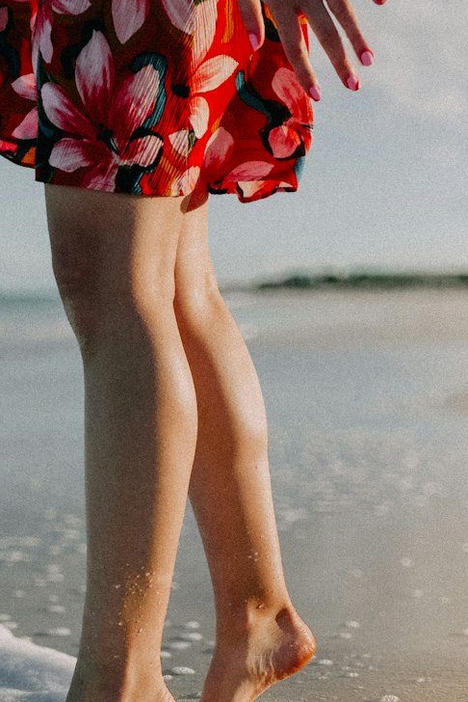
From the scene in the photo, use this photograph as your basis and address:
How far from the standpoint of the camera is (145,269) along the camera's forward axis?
136 cm

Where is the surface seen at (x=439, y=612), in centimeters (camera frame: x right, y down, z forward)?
(39, 50, 211)

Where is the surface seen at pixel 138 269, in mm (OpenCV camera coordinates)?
(-117, -98, 1344)

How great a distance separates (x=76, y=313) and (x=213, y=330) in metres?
0.27

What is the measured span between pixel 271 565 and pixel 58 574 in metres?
0.96

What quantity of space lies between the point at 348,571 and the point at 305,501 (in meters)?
0.74

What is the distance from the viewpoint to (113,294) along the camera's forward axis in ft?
4.38

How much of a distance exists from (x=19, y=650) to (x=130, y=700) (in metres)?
0.61

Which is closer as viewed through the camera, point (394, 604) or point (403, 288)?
point (394, 604)

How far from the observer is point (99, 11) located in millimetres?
1318

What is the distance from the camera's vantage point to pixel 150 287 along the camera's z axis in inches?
53.5

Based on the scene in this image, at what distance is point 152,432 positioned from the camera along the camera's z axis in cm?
129

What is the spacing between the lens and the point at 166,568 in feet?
4.29

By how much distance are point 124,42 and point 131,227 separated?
0.21 metres

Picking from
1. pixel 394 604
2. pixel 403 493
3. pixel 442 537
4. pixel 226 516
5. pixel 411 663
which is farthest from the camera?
pixel 403 493

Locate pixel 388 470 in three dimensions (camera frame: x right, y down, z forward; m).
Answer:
(0.51, 0.39, 3.66)

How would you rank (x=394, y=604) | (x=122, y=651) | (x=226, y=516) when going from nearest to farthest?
(x=122, y=651) → (x=226, y=516) → (x=394, y=604)

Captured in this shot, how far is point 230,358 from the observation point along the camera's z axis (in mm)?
1574

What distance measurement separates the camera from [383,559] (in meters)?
2.52

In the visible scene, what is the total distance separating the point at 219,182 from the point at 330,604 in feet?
3.08

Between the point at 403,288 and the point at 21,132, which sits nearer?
the point at 21,132

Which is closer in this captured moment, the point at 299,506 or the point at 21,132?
the point at 21,132

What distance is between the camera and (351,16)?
1239 millimetres
